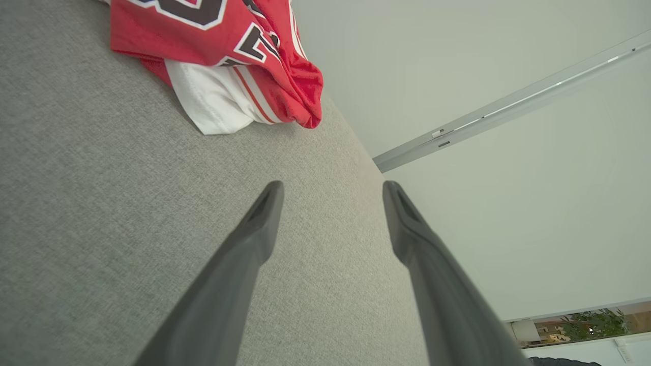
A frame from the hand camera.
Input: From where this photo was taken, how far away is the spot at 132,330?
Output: 129 millimetres.
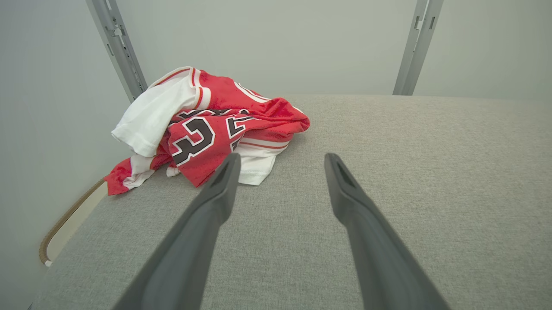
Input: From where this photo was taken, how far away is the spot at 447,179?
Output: 254 millimetres.
